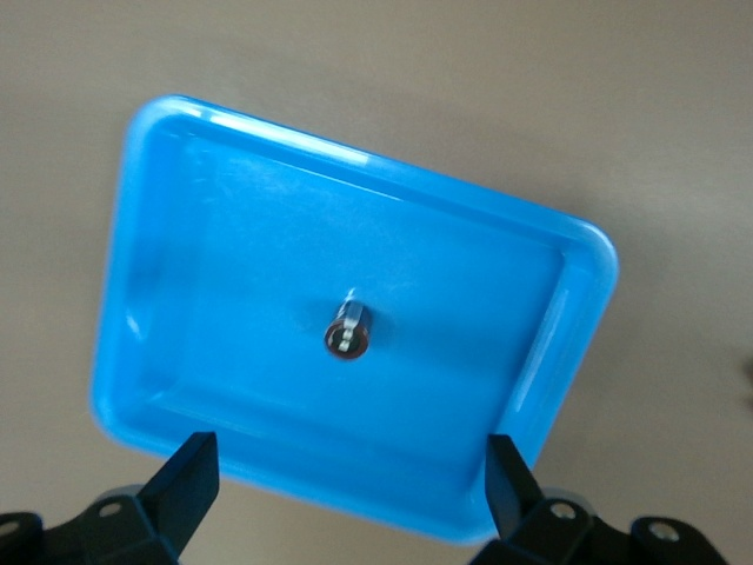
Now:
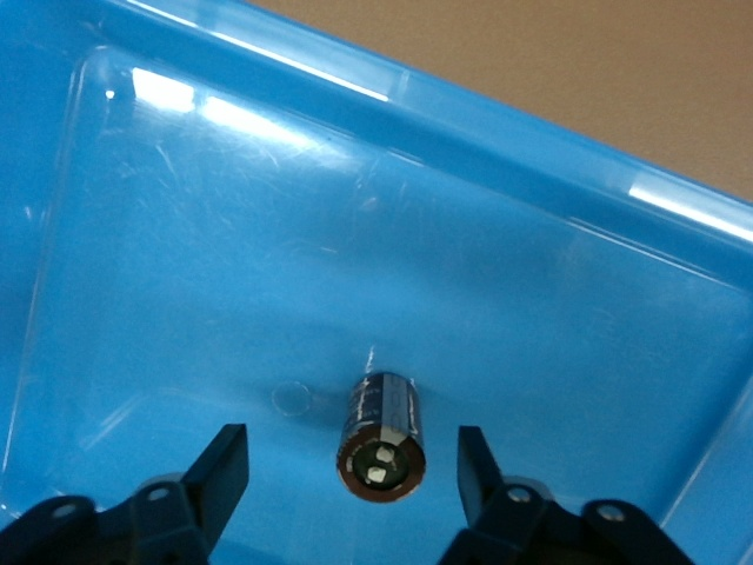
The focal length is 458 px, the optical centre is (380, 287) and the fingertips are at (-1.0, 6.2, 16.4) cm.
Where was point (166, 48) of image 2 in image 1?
[226, 139]
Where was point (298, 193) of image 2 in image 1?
[298, 206]
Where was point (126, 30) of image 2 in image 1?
[204, 132]
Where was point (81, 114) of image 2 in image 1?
[183, 172]
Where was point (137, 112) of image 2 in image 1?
[211, 169]
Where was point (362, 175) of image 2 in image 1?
[332, 195]
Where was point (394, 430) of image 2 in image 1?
[351, 321]
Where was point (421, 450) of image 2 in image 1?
[365, 330]
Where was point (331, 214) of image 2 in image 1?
[316, 216]
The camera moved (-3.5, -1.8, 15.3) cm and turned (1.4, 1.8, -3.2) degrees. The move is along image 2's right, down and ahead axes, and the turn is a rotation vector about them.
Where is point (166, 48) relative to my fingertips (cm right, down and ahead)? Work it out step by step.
Same point in image 1: (226, 139)
Lens distortion: small
Without the rotation = (226, 139) rotated by (-1.4, -1.8, 3.2) degrees = (219, 141)
Parallax in y = 141 − 48 = 93 px
Pixels from centre = 141 − 287 = -146 px
Depth = (focal length × move down − pixels from centre × move ahead) ÷ parallax = (458 × (-1.8) − (-146) × 15.3) ÷ 93 = (-824.4 − (-2233.8)) ÷ 93 = 1409.4 ÷ 93 = 15.2 cm
Right of the camera = (x − centre x) × depth ÷ focal length = (166 − 380) × 15.2 ÷ 458 = -7.1 cm
Down from the camera = (y − centre y) × depth ÷ focal length = (48 − 287) × 15.2 ÷ 458 = -7.9 cm
Offset = (right, down, depth) − fingertips = (-7.1, -7.9, 15.2) − (-1.0, 6.2, 16.4) = (-6.1, -14.1, -1.2) cm
Would closing now pinch that exact spot? no
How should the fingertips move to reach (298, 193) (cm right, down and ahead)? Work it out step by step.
Same point in image 1: (298, 206)
Lens distortion: small
Without the rotation = (298, 206) rotated by (-1.4, -1.8, 3.2) degrees = (288, 212)
Parallax in y = 212 − 193 = 19 px
Pixels from centre = 212 − 287 = -75 px
Depth = (focal length × move down − pixels from centre × move ahead) ÷ parallax = (458 × (-1.8) − (-75) × 15.3) ÷ 19 = (-824.4 − (-1147.5)) ÷ 19 = 323.1 ÷ 19 = 17.0 cm
Right of the camera = (x − centre x) × depth ÷ focal length = (298 − 380) × 17.0 ÷ 458 = -3.0 cm
Down from the camera = (y − centre y) × depth ÷ focal length = (193 − 287) × 17.0 ÷ 458 = -3.5 cm
Offset = (right, down, depth) − fingertips = (-3.0, -3.5, 17.0) − (-1.0, 6.2, 16.4) = (-2.0, -9.7, 0.6) cm
Would closing now pinch that exact spot? no
